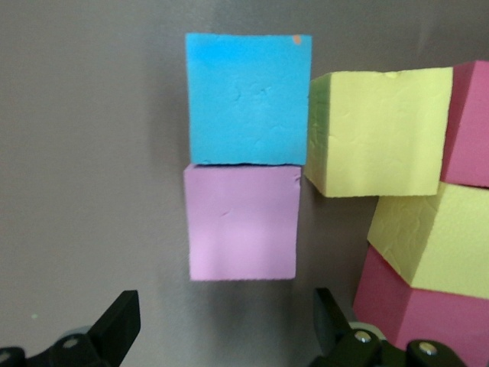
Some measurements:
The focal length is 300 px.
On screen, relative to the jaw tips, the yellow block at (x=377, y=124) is higher.
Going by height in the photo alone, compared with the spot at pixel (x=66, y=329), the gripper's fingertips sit higher.
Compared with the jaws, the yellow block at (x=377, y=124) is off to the right.
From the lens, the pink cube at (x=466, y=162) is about 14 centimeters away.
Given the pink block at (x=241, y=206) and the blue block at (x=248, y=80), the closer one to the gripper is the pink block.
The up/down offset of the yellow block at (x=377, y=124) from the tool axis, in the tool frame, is 9 centimeters up.
